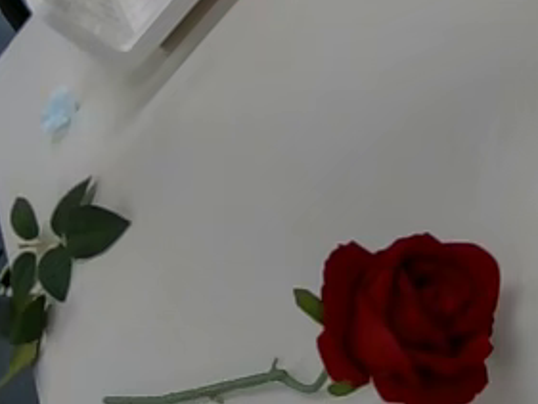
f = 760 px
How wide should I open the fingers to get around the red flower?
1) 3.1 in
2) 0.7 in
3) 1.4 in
1
